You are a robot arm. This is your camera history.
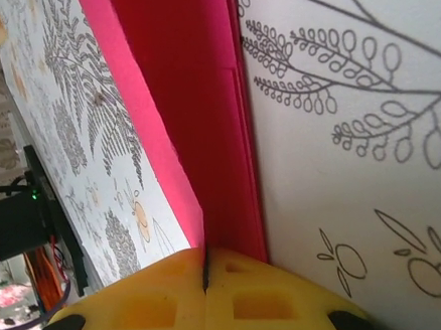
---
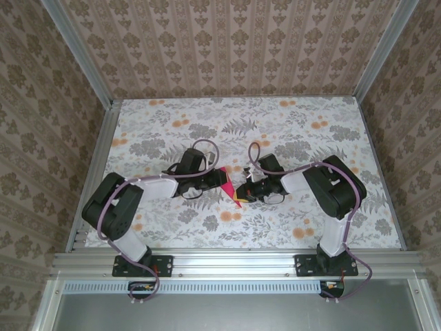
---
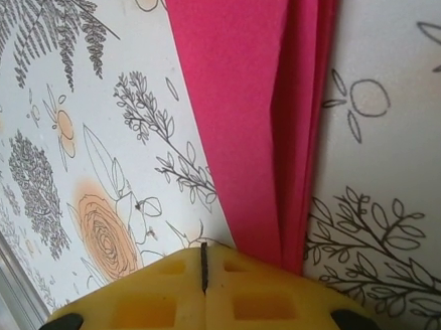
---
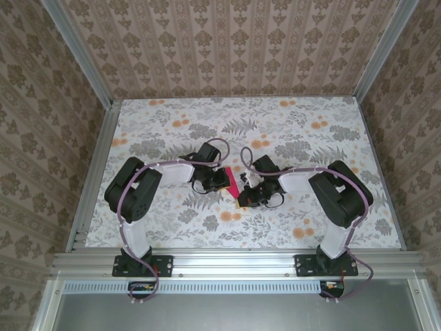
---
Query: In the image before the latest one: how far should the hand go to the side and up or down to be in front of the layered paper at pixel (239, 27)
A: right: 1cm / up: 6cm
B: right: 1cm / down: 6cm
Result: A
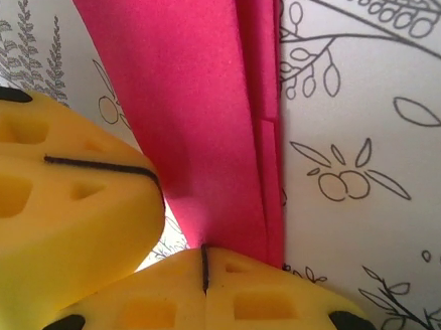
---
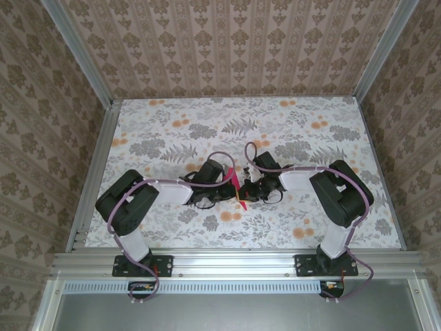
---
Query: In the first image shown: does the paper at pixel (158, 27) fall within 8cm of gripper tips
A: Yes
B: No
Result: A
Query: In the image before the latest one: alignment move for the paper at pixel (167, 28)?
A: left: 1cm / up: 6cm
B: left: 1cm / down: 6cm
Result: A
